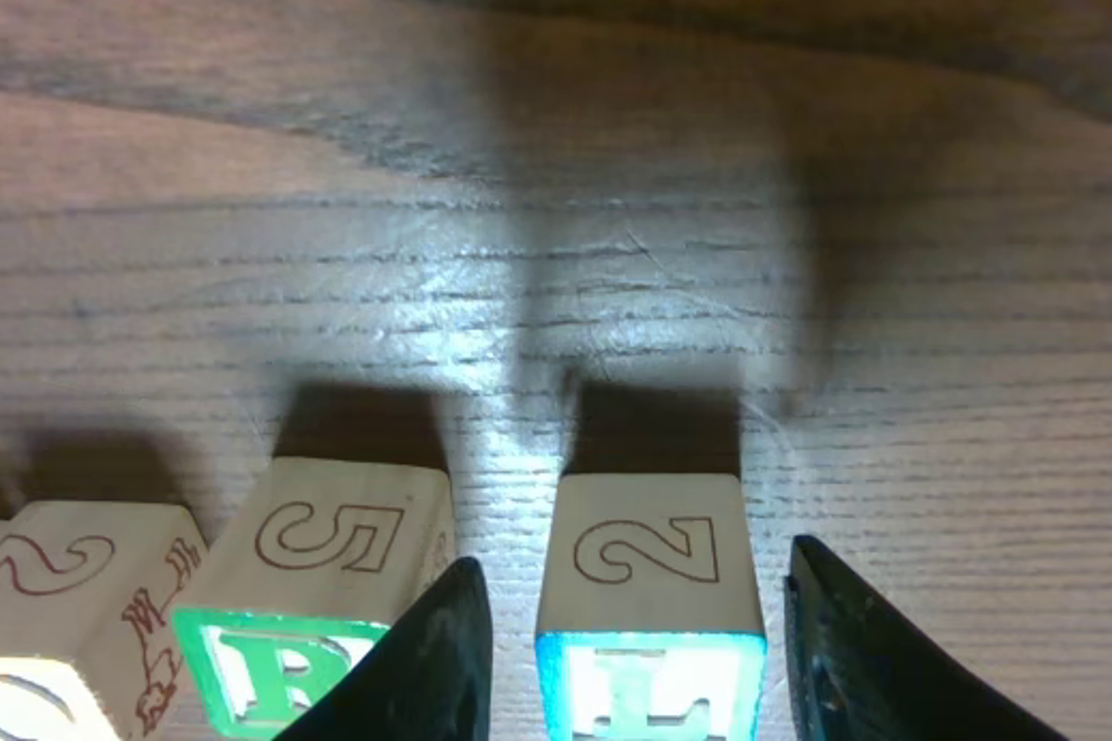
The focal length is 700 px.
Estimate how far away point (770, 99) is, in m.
0.083
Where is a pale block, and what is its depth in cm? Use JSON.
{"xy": [333, 549], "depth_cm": 9.8}
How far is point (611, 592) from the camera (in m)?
0.094
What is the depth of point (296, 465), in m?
0.112
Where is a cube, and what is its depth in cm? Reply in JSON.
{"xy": [652, 645], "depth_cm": 9.0}
